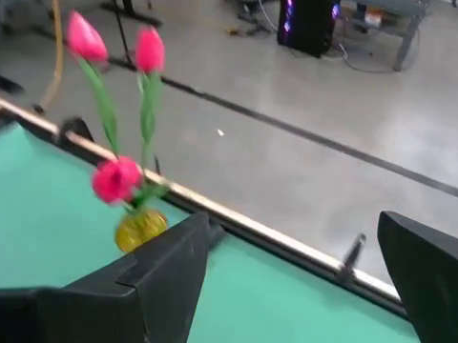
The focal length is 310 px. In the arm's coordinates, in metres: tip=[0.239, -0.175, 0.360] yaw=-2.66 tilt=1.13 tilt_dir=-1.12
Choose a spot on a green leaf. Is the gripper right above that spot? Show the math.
Green leaf: pixel (94, 77)
Going straight down, the gripper lands: below the image
Gap right in the image ~ -0.195 m
Gap up in the image ~ 0.237 m
Image right, in the arm's axes = (cos(yaw), sin(yaw)) = (cos(-2.66), sin(-2.66)) = (-0.886, -0.463)
Image up, in the arm's axes = (-sin(yaw), cos(yaw)) = (0.463, -0.886)
Move = gap right * image right + gap up * image up = -0.195 * (-0.886, -0.463) + 0.237 * (0.463, -0.886) = (0.283, -0.120) m
Target = tip + move = (0.239, -0.175) + (0.283, -0.120) = (0.522, -0.295) m
Length of the move = sqrt(0.283**2 + (-0.120)**2) = 0.307 m
Lined up (within 0.02 m)? 0.307 >= 0.02, so no
